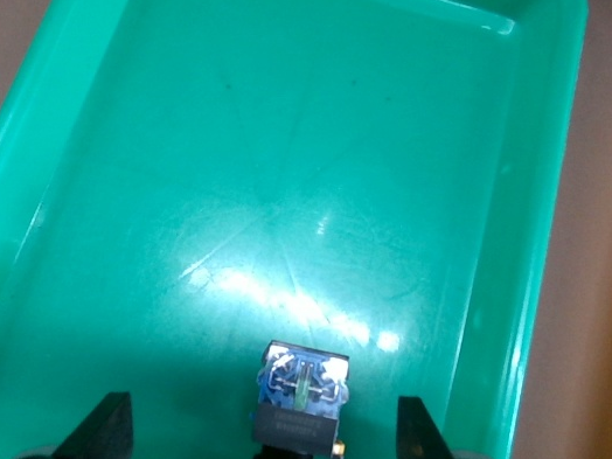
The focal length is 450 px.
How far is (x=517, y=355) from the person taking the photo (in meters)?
0.192

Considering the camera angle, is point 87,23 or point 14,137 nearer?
point 14,137

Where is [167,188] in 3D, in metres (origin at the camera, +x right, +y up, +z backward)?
(-0.068, 0.020, -0.222)

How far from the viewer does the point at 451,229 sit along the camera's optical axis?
22.8 centimetres

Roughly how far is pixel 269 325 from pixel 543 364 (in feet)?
0.436

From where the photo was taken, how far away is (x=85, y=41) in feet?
0.737

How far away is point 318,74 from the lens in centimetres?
24.3

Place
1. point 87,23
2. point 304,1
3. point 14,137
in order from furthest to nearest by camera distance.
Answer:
point 304,1 → point 87,23 → point 14,137

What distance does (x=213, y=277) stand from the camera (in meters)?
0.214

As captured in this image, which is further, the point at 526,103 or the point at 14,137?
the point at 526,103

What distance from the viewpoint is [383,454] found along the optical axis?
203mm

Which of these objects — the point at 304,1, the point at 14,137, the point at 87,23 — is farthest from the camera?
the point at 304,1

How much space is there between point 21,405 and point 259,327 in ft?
0.363

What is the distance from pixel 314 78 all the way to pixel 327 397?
0.526ft

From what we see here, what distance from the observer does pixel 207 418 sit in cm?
20.0

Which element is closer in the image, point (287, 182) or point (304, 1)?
point (287, 182)

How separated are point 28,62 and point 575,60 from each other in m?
0.264

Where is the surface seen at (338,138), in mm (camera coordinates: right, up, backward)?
(16, 47, -235)

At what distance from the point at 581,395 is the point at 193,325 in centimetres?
18.6

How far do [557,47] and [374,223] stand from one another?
131mm

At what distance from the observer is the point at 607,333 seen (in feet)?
0.722

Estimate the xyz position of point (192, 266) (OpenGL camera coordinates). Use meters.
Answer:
(-0.054, -0.018, -0.215)

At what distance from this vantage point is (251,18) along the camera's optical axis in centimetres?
24.8
